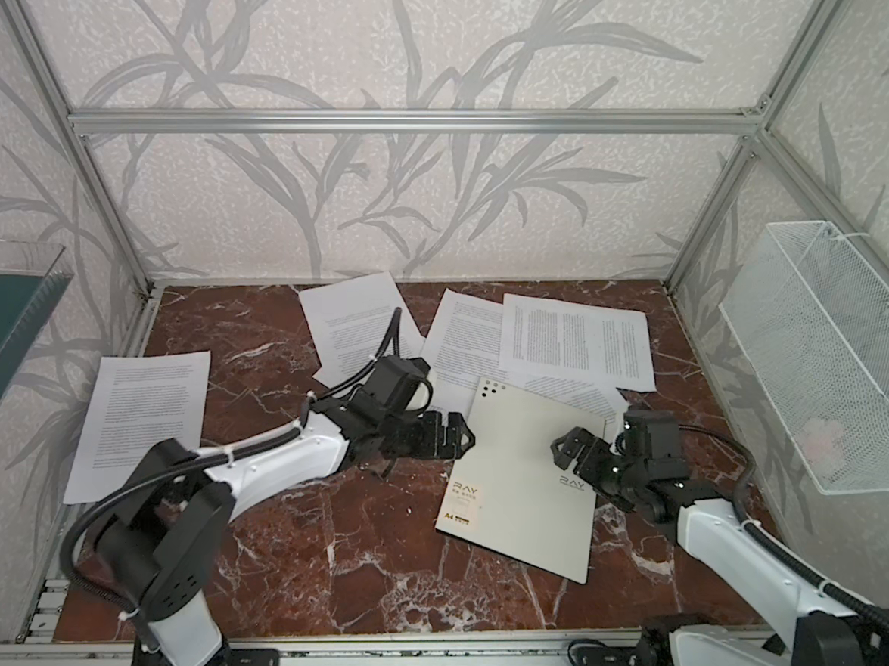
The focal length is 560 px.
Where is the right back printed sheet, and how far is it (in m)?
(609, 346), 1.138 m
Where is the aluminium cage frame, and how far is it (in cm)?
(79, 514), 92.9 cm
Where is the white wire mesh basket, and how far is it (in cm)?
(848, 399), 80.0 cm
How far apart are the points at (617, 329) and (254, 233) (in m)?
0.786
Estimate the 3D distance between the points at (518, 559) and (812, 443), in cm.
43.3
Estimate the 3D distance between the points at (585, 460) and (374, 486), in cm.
34.5
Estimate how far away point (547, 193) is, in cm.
111.6
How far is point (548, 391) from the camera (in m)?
1.066
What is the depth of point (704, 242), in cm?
116.4
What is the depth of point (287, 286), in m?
1.235
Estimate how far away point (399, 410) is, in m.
0.722
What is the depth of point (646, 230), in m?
1.186
